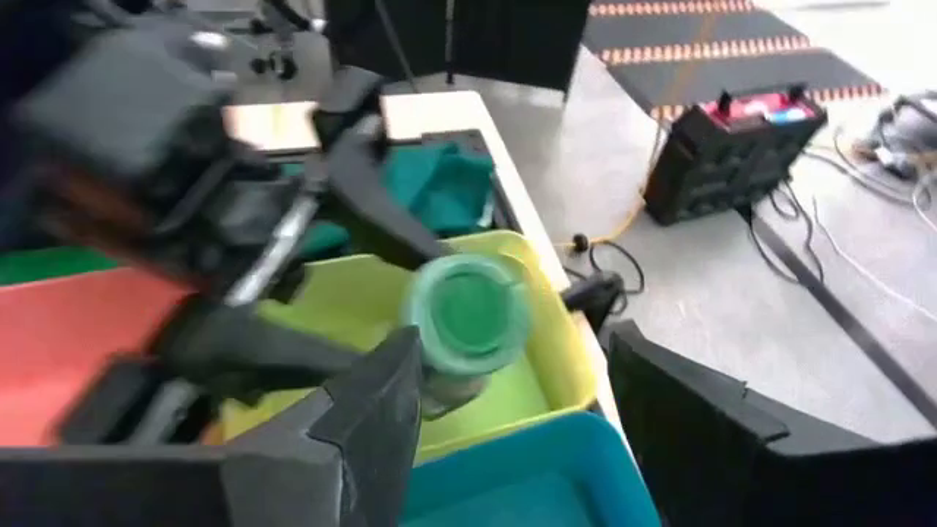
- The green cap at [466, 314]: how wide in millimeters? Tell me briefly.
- Somewhere near 46 mm.
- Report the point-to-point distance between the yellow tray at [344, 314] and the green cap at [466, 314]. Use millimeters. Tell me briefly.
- Roughly 170 mm.
